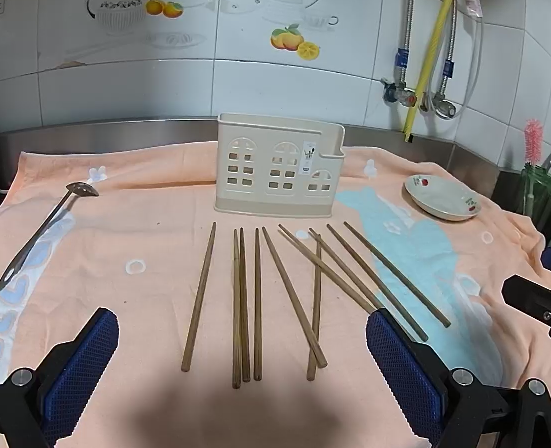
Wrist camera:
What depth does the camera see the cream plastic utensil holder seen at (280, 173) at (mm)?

449 millimetres.

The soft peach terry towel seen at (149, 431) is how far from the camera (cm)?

18.1 centimetres from the camera.

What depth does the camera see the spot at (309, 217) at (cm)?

It's roughly 49.6 centimetres from the lens.

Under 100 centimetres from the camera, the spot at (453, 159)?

yes

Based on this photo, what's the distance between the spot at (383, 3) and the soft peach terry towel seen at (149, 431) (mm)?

Looks like 763 millimetres.

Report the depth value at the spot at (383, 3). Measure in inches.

It's roughly 19.4 inches from the lens.

